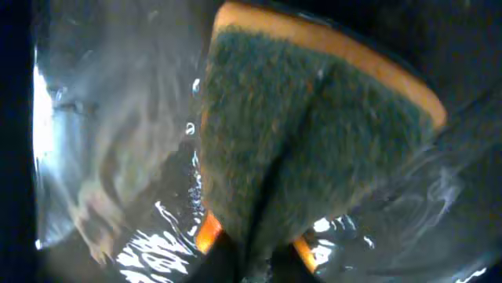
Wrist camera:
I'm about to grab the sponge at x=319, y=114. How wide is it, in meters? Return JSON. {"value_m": 0.060}
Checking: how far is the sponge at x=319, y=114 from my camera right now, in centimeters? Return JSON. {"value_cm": 7.0}
